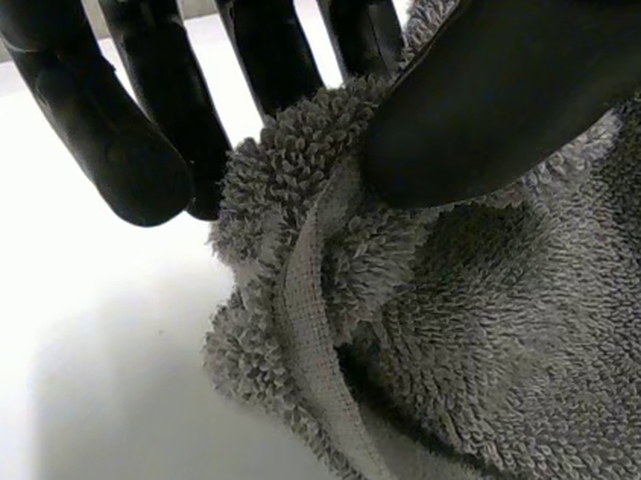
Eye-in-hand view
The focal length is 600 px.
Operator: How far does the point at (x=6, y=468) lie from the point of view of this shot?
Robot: The distance between the camera and the point at (x=6, y=468) comes out to 0.265 m.
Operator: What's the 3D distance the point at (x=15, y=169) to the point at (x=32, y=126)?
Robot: The point at (x=15, y=169) and the point at (x=32, y=126) are 0.071 m apart.
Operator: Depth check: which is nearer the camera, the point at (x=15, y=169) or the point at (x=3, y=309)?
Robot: From the camera's viewpoint, the closer of the point at (x=15, y=169) and the point at (x=3, y=309) is the point at (x=3, y=309).
